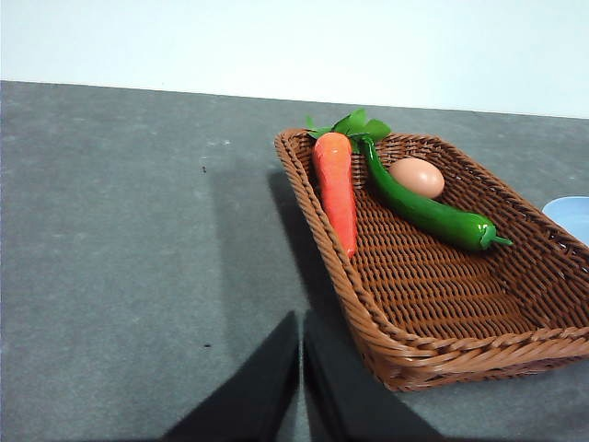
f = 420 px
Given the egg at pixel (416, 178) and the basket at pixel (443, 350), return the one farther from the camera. The egg
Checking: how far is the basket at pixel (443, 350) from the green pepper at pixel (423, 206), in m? About 0.204 metres
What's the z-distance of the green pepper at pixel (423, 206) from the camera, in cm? About 38.3 centimetres
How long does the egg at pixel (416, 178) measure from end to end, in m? About 0.056 metres
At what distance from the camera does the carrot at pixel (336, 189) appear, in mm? About 362 millimetres
